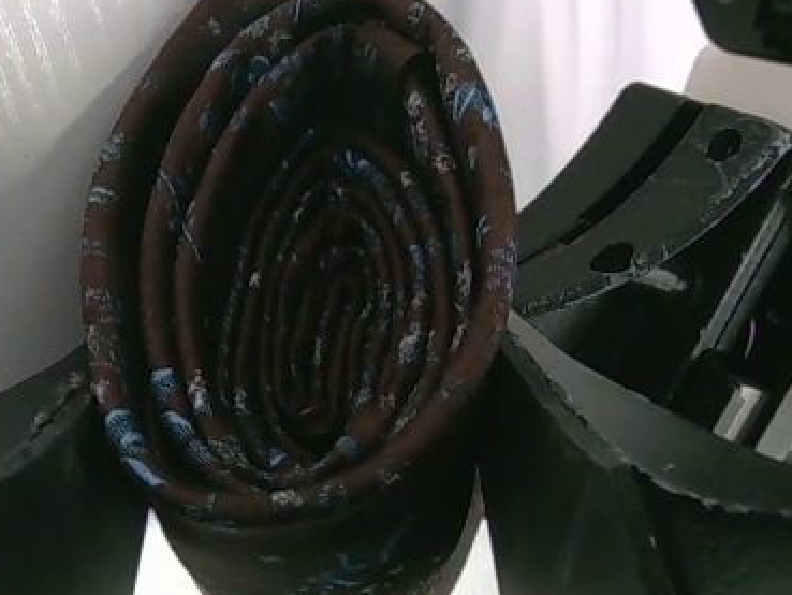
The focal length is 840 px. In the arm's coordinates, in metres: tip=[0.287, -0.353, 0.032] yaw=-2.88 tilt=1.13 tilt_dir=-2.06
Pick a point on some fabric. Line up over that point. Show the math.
Fabric: at (299, 237)
Spot straight below the gripper: (219, 299)
Offset right in the image: about -0.013 m (as if seen from straight overhead; perspective puts the point's pixel right of the landing spot)
Offset up in the image: about 0.017 m
Image right, in the arm's axes = (cos(yaw), sin(yaw)) = (cos(-2.88), sin(-2.88)) = (-0.966, -0.259)
Image up, in the arm's axes = (-sin(yaw), cos(yaw)) = (0.259, -0.966)
Move = offset right * image right + offset up * image up = -0.013 * (-0.966, -0.259) + 0.017 * (0.259, -0.966) = (0.017, -0.013) m
Target = tip + move = (0.287, -0.353) + (0.017, -0.013) = (0.304, -0.366) m
Distance to move = sqrt(0.017^2 + (-0.013)^2) = 0.021 m
Lined up before the move (within 0.02 m)? 0.021 >= 0.02, so no
